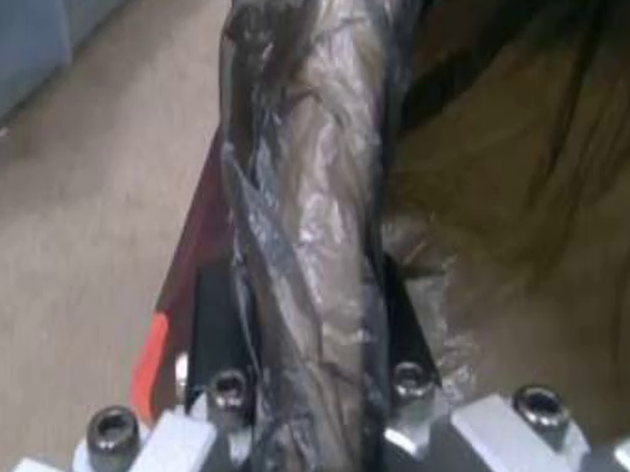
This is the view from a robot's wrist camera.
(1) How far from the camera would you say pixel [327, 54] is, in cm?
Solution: 11.6 cm
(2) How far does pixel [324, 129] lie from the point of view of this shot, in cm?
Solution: 11.1 cm
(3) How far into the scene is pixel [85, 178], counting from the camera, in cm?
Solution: 55.1 cm
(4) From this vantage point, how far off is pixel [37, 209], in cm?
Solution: 51.3 cm
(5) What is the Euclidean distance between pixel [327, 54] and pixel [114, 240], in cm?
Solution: 44.9 cm
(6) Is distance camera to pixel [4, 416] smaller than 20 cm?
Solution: No
